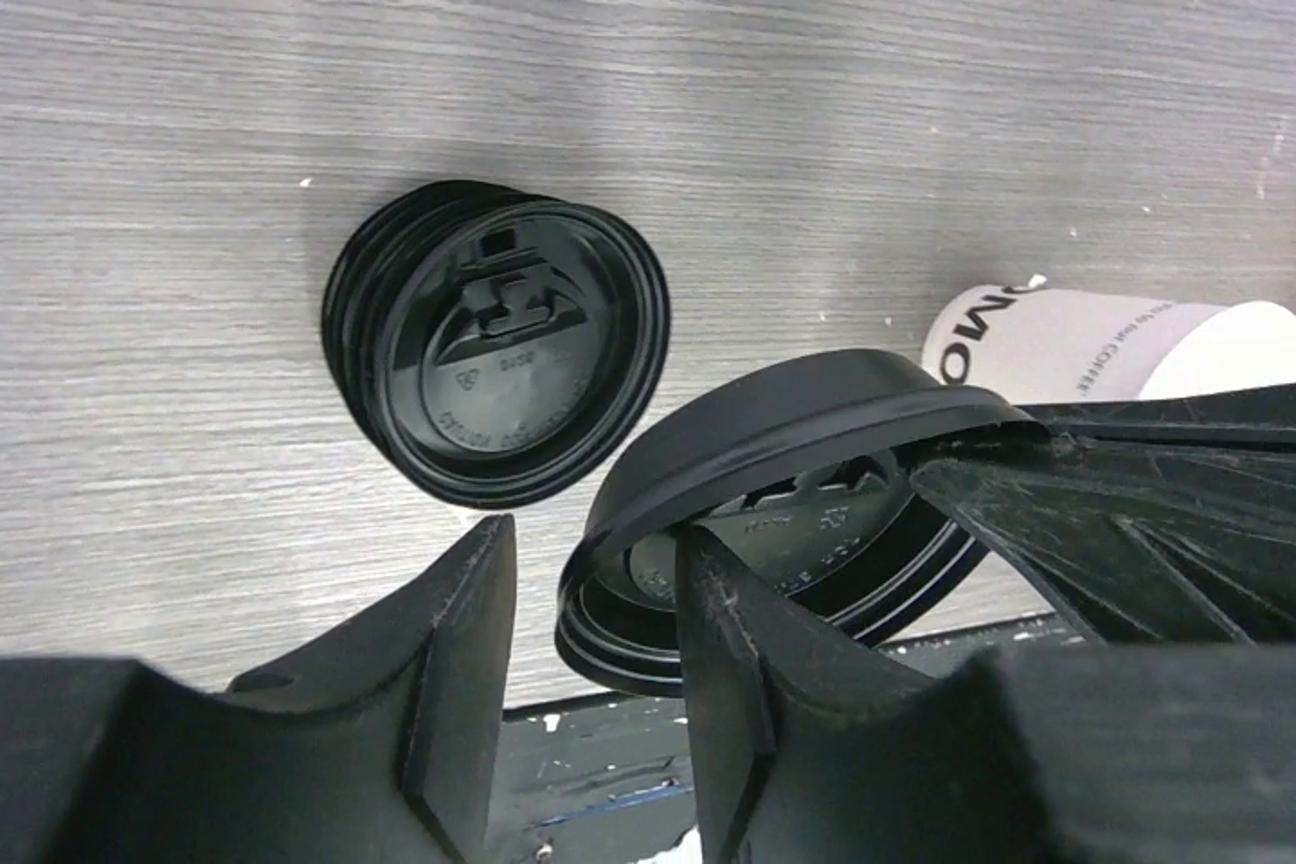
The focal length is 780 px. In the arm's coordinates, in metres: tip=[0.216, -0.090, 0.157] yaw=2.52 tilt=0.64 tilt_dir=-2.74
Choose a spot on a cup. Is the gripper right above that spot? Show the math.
Cup: pixel (1041, 342)
Going straight down, the gripper lands at: (591, 529)
Offset right in the picture ~ 0.210 m
Offset up in the picture ~ 0.003 m
Picture right, in the arm's axes = (cos(yaw), sin(yaw)) = (cos(2.52), sin(2.52)) = (-0.813, 0.582)
Picture up, in the arm's axes = (-sin(yaw), cos(yaw)) = (-0.582, -0.813)
Move = offset right * picture right + offset up * picture up = 0.210 * (-0.813, 0.582) + 0.003 * (-0.582, -0.813) = (-0.172, 0.120) m
Target = tip + move = (0.216, -0.090) + (-0.172, 0.120) = (0.044, 0.030) m
Distance to move = sqrt((-0.172)**2 + 0.120**2) = 0.210 m
Lined up (within 0.02 m)? 0.210 >= 0.02, so no
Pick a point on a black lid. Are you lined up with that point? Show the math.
Black lid: pixel (495, 297)
Going straight down, the gripper lands at: (591, 529)
Offset right in the picture ~ 0.004 m
Offset up in the picture ~ 0.031 m
Picture right, in the arm's axes = (cos(yaw), sin(yaw)) = (cos(2.52), sin(2.52)) = (-0.813, 0.582)
Picture up, in the arm's axes = (-sin(yaw), cos(yaw)) = (-0.582, -0.813)
Move = offset right * picture right + offset up * picture up = 0.004 * (-0.813, 0.582) + 0.031 * (-0.582, -0.813) = (-0.021, -0.023) m
Target = tip + move = (0.216, -0.090) + (-0.021, -0.023) = (0.195, -0.113) m
Distance to move = sqrt((-0.021)**2 + (-0.023)**2) = 0.031 m
Lined up (within 0.02 m)? 0.031 >= 0.02, so no
